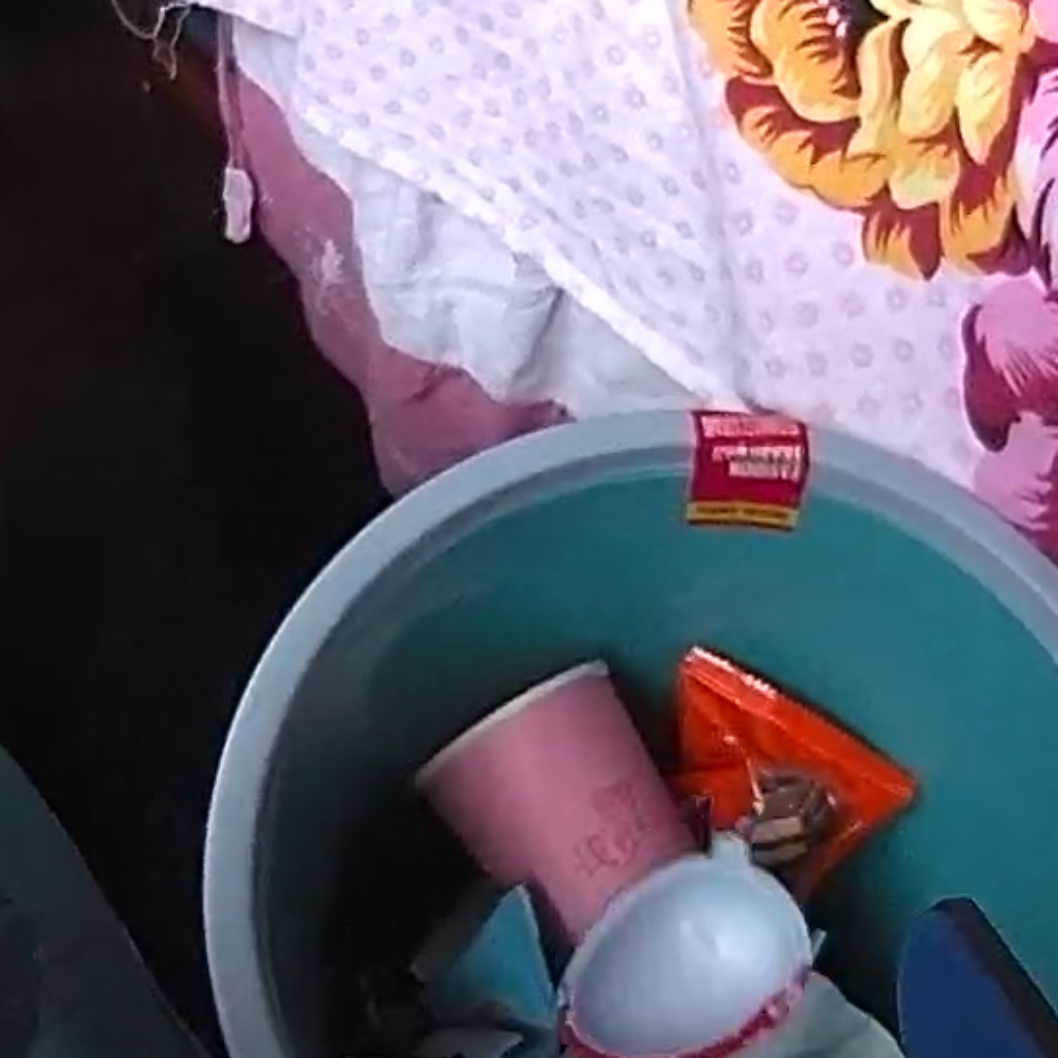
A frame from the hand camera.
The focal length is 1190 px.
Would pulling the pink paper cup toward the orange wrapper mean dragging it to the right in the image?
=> Yes.
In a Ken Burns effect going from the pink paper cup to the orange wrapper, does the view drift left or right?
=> Right.
